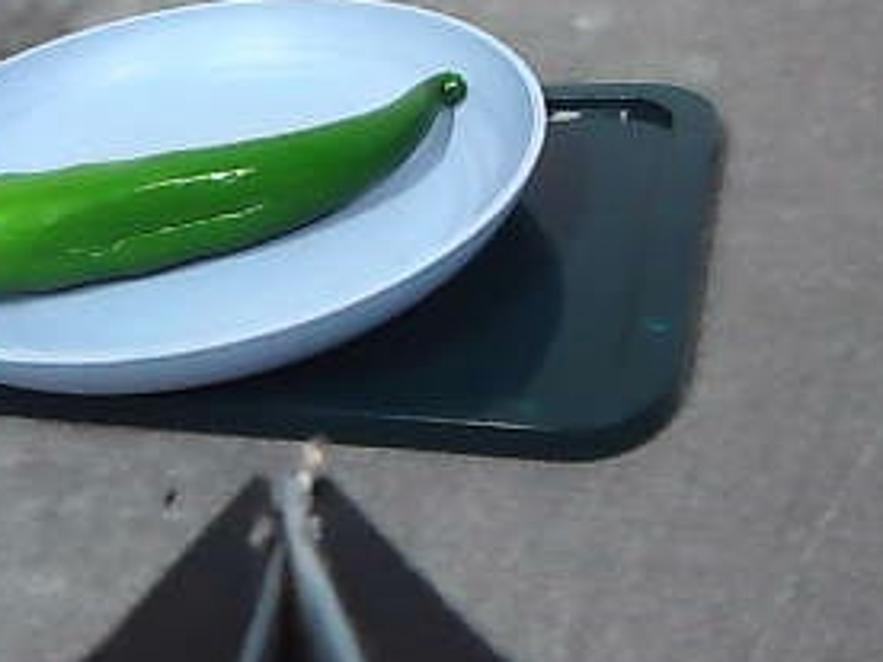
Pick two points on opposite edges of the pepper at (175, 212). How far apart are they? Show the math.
True size ≈ 2.9 cm
Opposite edges: (163, 156), (187, 262)
Size in pixels = √((187 − 163)² + (262 − 156)²) = 109 px
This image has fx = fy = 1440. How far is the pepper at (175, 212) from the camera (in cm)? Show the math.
Depth = focal length × true size / size in pixels = 1440 × 2.9 / 109 = 38.3 cm
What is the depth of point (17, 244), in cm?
37.3
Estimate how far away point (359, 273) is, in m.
0.375
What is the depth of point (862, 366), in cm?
32.3
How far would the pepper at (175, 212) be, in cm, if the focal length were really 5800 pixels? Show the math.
Depth = focal length × true size / size in pixels = 5800 × 2.9 / 109 = 154.3 cm
